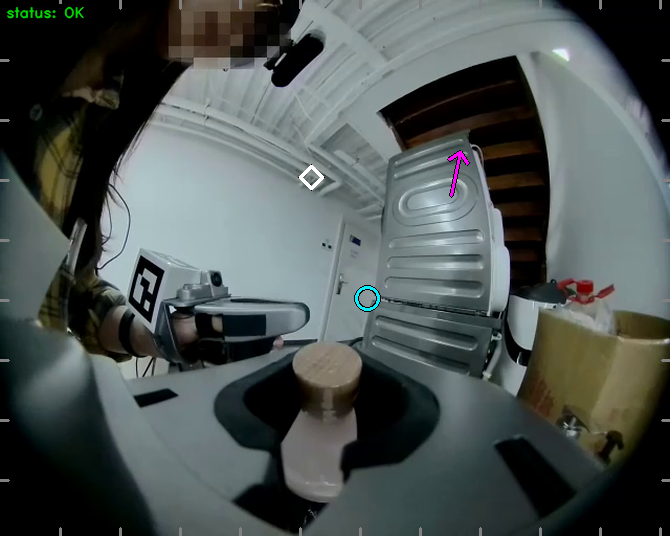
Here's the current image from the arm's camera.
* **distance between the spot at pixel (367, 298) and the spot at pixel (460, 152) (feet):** 8
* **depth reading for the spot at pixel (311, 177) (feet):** 6
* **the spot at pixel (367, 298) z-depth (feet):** 9
